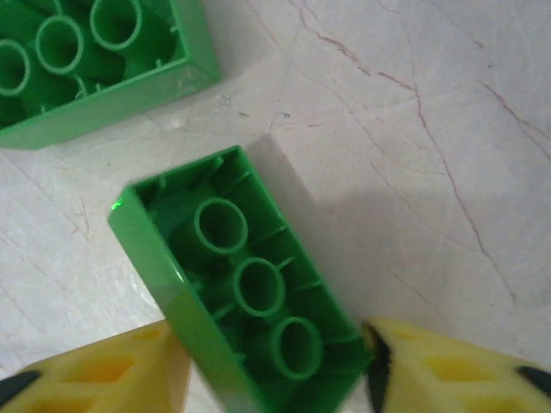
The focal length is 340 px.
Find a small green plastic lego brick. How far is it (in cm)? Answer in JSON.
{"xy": [217, 254], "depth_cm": 7.2}
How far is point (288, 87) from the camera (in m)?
0.091
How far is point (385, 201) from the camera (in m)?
0.089
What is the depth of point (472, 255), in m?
0.086
